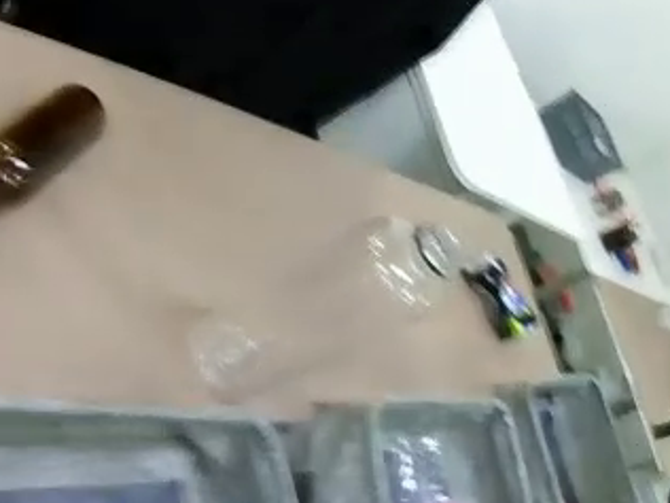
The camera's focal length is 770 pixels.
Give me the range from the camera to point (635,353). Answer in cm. 192 cm.
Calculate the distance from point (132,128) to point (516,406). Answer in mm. 529 mm.
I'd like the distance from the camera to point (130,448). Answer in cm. 50 cm.
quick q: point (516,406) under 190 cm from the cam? Yes.
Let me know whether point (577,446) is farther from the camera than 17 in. Yes.
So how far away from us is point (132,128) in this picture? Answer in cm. 66 cm.
